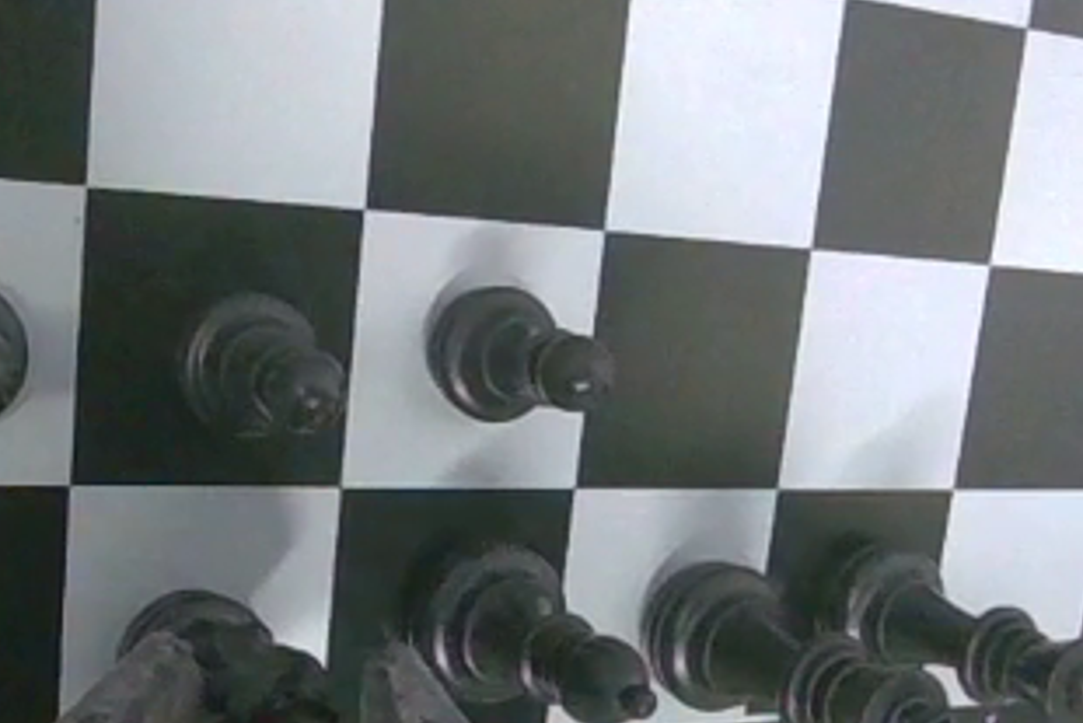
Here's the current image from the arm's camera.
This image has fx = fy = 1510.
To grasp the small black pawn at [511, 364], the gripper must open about 2 cm.
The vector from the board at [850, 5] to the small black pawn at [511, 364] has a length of 7 cm.
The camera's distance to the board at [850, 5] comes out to 19 cm.
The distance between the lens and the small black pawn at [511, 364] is 17 cm.
